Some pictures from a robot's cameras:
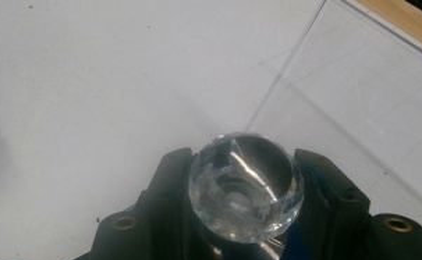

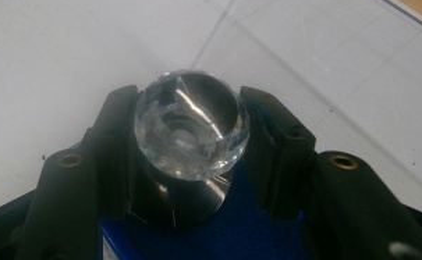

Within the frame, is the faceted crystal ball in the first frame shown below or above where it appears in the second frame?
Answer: below
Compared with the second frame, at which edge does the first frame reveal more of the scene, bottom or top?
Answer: top
